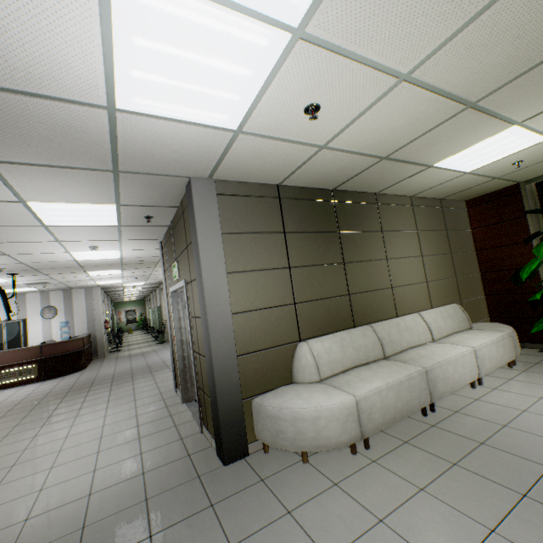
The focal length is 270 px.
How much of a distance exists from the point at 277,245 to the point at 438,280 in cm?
363

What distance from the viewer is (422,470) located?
2477 millimetres

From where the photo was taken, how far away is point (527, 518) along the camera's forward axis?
188 cm

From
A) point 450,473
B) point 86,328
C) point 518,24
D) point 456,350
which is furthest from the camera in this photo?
point 86,328

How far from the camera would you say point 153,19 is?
1.44 meters

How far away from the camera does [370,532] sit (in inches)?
76.3

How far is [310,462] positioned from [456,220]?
576 cm

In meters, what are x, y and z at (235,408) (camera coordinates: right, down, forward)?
(-0.41, 1.56, 3.10)

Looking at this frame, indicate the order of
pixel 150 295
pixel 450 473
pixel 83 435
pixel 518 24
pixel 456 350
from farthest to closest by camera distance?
pixel 150 295
pixel 83 435
pixel 456 350
pixel 450 473
pixel 518 24

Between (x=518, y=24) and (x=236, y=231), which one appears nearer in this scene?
(x=518, y=24)

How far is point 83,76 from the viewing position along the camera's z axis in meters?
1.71

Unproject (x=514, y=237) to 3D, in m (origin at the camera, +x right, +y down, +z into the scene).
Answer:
(4.95, -0.70, 5.53)

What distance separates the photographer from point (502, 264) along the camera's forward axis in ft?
18.8

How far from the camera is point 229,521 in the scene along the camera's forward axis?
2.21 metres

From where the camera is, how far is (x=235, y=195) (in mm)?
3514

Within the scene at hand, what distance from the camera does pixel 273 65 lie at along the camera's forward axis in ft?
6.00

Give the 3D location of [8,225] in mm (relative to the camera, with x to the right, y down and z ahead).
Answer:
(-3801, -669, 3930)

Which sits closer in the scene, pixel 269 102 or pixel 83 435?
pixel 269 102

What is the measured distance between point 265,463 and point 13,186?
157 inches

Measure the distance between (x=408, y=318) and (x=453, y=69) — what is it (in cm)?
353

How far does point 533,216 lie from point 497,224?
0.57 metres

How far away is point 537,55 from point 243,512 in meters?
4.31

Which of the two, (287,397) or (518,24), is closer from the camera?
(518,24)
